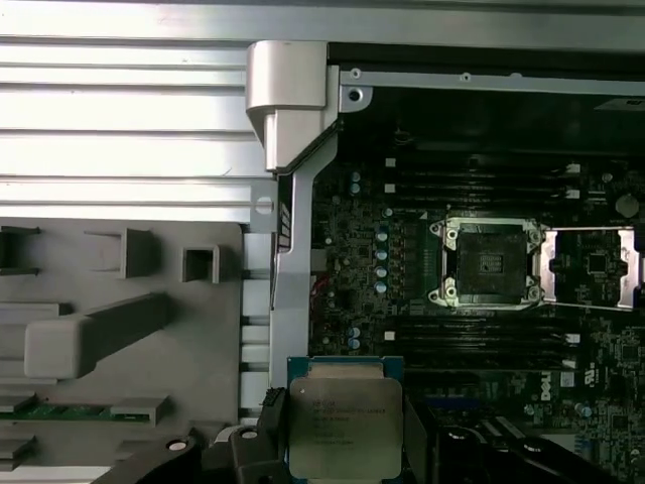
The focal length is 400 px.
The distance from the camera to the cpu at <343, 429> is 6 in.
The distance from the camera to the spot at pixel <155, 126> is 13 in.
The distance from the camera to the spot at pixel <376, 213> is 13 in.
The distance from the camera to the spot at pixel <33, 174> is 13 in.
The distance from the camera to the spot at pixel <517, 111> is 9 in.
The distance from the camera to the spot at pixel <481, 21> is 14 in.
